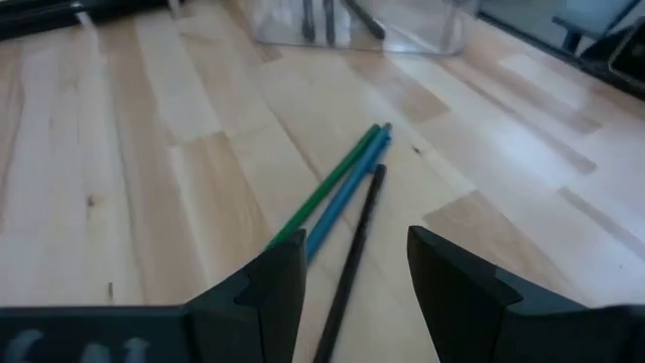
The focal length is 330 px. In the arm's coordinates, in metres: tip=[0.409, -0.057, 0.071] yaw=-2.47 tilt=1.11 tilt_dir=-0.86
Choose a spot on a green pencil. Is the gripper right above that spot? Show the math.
Green pencil: pixel (348, 161)
Spot straight below the gripper: (356, 326)
Error right in the picture ≈ 0.001 m
Error up in the picture ≈ 0.113 m
Picture right, in the arm's axes = (cos(yaw), sin(yaw)) = (cos(-2.47), sin(-2.47)) = (-0.783, -0.622)
Picture up, in the arm's axes = (-sin(yaw), cos(yaw)) = (0.622, -0.783)
Move = error right * picture right + error up * picture up = 0.001 * (-0.783, -0.622) + 0.113 * (0.622, -0.783) = (0.070, -0.089) m
Target = tip + move = (0.409, -0.057) + (0.070, -0.089) = (0.479, -0.146) m
Distance to move = sqrt(0.070^2 + (-0.089)^2) = 0.113 m
Lined up (within 0.02 m)? 0.113 >= 0.02, so no
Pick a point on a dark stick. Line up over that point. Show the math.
Dark stick: pixel (341, 297)
Spot straight below the gripper: (356, 326)
Error right in the picture ≈ -0.007 m
Error up in the picture ≈ 0.013 m
Picture right, in the arm's axes = (cos(yaw), sin(yaw)) = (cos(-2.47), sin(-2.47)) = (-0.783, -0.622)
Picture up, in the arm's axes = (-sin(yaw), cos(yaw)) = (0.622, -0.783)
Move = error right * picture right + error up * picture up = -0.007 * (-0.783, -0.622) + 0.013 * (0.622, -0.783) = (0.014, -0.006) m
Target = tip + move = (0.409, -0.057) + (0.014, -0.006) = (0.423, -0.063) m
Distance to move = sqrt(0.014^2 + (-0.006)^2) = 0.015 m
Lined up before the move (within 0.02 m)? 0.015 < 0.02, so yes
